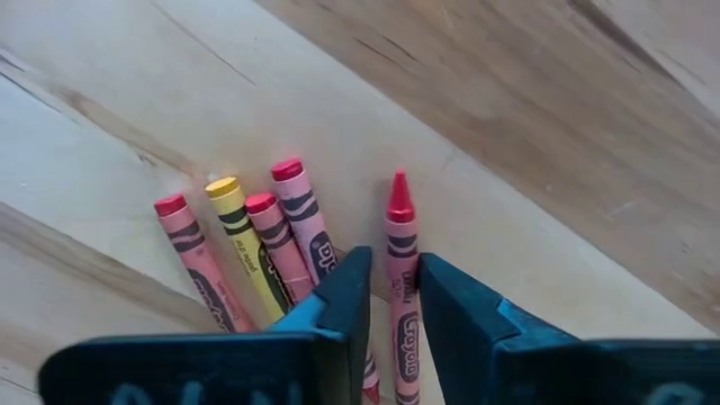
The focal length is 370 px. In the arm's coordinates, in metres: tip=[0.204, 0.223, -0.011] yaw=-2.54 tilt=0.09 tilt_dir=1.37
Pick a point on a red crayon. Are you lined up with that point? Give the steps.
Red crayon: at (399, 226)
Where the gripper would land: (401, 265)
Offset right in the picture ~ -0.001 m
Offset up in the picture ~ 0.016 m
Picture right, in the arm's axes = (cos(yaw), sin(yaw)) = (cos(-2.54), sin(-2.54)) = (-0.824, -0.566)
Picture up, in the arm's axes = (-sin(yaw), cos(yaw)) = (0.566, -0.824)
Move = offset right * picture right + offset up * picture up = -0.001 * (-0.824, -0.566) + 0.016 * (0.566, -0.824) = (0.010, -0.013) m
New position = tip + move = (0.204, 0.223) + (0.010, -0.013) = (0.214, 0.210) m
Length of the move = sqrt(0.010**2 + (-0.013)**2) = 0.016 m
Lined up (within 0.02 m)? 0.016 < 0.02, so yes
